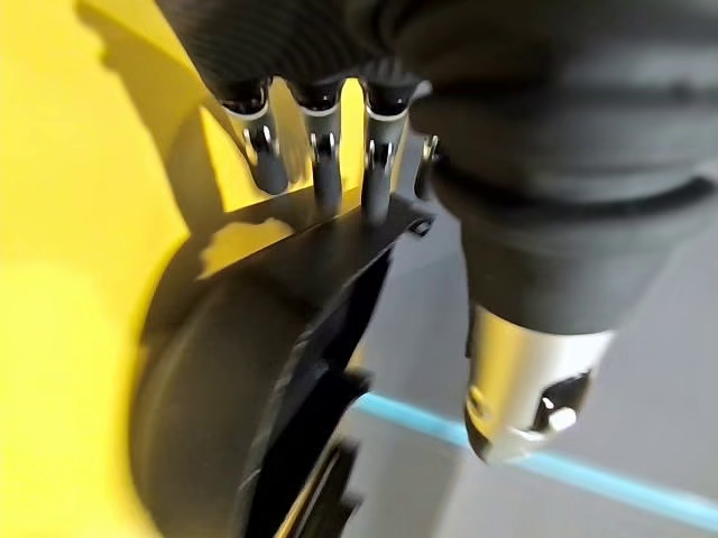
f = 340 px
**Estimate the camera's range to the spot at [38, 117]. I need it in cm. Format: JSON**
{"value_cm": 9.4}

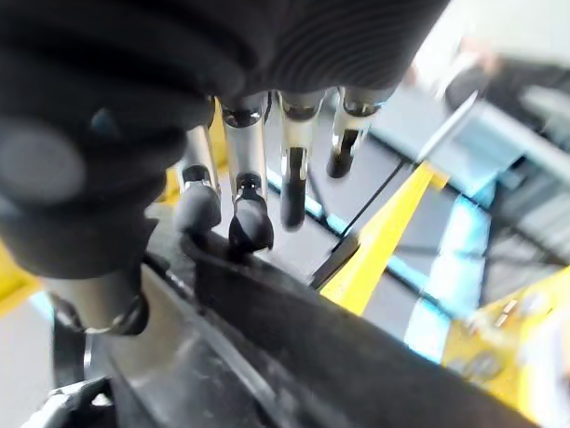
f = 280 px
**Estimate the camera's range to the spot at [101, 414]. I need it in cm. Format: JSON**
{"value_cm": 18.6}

